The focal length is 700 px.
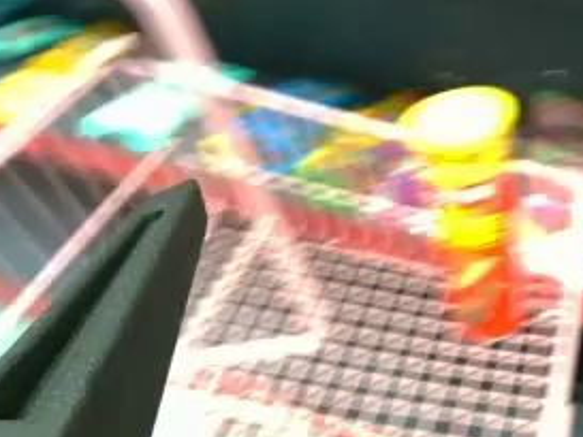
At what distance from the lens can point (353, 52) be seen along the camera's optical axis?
1.051 meters

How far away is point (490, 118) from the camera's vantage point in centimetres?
44.9

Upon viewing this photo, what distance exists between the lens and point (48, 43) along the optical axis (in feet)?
4.150

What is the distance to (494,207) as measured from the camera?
1.584ft

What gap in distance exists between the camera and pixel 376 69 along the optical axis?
104.8 cm

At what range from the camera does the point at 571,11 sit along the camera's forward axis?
830 millimetres

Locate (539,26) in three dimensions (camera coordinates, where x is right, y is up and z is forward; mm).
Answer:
(321, 250, 864)

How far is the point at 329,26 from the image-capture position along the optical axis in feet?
3.432

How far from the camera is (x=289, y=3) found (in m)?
1.061

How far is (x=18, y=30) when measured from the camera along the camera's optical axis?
1309 mm

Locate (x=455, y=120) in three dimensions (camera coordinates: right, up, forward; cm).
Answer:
(11.3, 6.6, 46.3)
